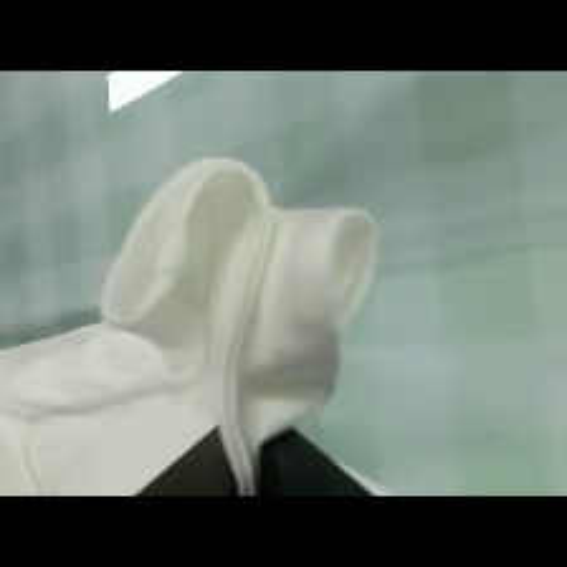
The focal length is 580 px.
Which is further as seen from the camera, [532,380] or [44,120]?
[44,120]

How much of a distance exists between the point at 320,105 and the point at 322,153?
23 millimetres

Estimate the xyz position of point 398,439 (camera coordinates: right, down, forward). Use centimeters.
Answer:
(7.3, 5.9, 27.7)

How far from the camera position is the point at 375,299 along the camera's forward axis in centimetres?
27.7

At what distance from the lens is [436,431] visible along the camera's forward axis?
264 millimetres

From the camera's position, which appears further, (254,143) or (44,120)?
(44,120)

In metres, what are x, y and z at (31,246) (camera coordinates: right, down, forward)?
(-0.180, -0.057, 0.486)

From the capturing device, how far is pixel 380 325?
0.277m

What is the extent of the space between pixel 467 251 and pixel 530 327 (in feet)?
0.131

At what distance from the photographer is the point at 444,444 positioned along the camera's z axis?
0.861 ft

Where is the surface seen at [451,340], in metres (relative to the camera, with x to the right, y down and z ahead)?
(0.090, 0.011, 0.255)

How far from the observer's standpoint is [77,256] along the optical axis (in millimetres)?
441

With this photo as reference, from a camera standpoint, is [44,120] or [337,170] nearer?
[337,170]

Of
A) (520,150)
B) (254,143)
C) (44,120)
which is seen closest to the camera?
(520,150)

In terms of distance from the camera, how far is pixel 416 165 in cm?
25.5

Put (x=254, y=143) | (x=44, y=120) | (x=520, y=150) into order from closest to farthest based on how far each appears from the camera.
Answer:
(x=520, y=150) → (x=254, y=143) → (x=44, y=120)

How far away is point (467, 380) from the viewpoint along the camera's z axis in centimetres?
25.2

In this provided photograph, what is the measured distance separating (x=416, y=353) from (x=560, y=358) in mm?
59

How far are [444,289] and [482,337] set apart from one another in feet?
0.085

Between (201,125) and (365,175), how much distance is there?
0.380 feet

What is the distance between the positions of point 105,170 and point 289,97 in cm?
16.8

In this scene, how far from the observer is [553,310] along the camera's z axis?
0.743 ft

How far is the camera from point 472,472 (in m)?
0.255
